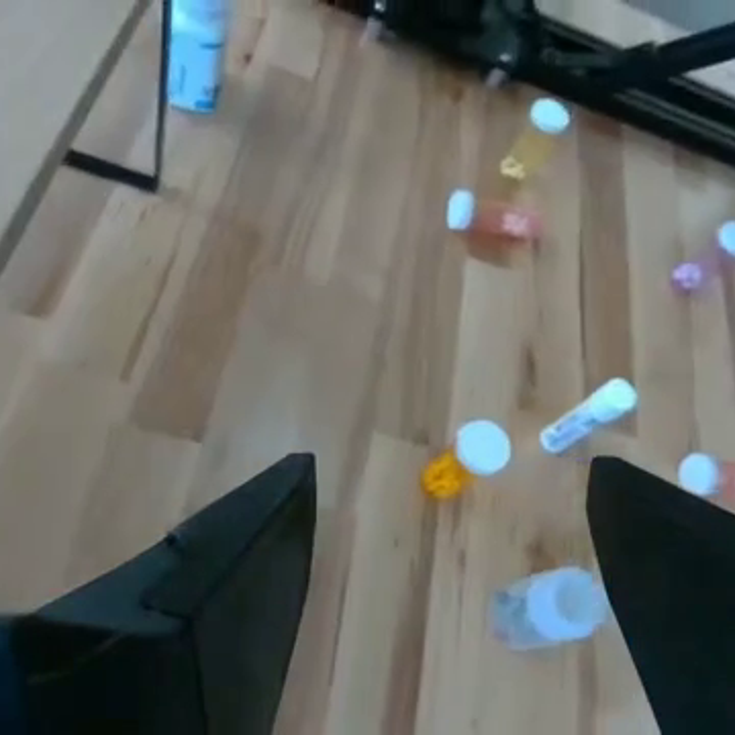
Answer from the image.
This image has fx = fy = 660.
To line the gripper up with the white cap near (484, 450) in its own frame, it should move 28 mm to the right and 90 mm down.
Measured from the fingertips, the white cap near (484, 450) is 216 mm away.
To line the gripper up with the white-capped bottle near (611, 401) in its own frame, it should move 99 mm to the right and 78 mm down.
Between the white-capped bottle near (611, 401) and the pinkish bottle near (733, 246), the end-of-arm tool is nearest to the white-capped bottle.
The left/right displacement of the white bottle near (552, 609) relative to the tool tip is 57 mm to the right.
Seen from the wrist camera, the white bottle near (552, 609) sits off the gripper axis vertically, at 149 mm down.
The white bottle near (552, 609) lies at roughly 302 mm from the camera.
